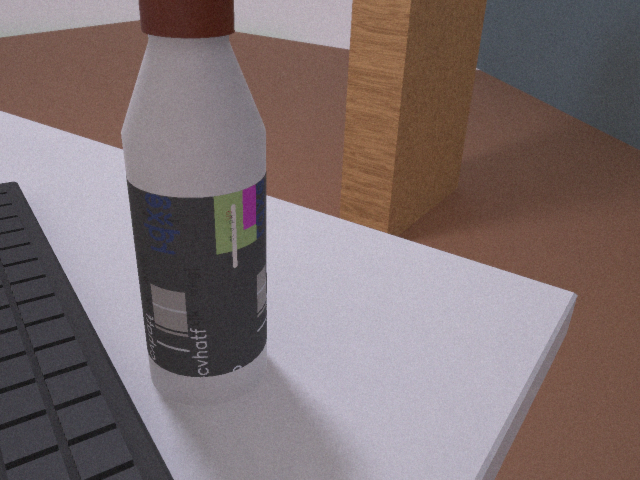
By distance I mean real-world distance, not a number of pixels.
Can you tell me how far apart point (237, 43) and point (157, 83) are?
4944 mm

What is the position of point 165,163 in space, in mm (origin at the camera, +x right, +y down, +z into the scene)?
(-50, -25, 191)

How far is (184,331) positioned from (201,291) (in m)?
0.019

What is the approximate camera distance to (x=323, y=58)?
14.552 feet

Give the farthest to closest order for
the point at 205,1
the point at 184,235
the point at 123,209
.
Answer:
the point at 123,209 → the point at 184,235 → the point at 205,1

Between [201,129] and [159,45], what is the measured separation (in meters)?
0.029

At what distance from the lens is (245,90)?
201 millimetres

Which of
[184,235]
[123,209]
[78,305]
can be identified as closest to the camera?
[184,235]

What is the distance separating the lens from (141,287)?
0.226 m

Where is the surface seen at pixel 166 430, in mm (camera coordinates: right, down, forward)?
(-58, 72, 227)

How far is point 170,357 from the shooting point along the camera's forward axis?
0.755 ft

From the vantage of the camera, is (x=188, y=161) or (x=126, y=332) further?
(x=126, y=332)

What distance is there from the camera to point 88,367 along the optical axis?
231 mm

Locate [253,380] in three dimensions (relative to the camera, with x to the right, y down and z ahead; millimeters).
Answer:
(-28, 58, 247)

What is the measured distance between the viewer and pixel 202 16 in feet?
0.594

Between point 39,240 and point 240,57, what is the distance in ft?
13.987

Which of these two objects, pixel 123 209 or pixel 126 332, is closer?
pixel 126 332

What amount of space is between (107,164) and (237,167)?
0.304m

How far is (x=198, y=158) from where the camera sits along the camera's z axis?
0.190 meters

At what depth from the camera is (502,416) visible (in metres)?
0.240

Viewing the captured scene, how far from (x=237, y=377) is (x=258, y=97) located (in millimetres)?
3276

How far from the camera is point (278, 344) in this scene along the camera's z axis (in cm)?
27.6
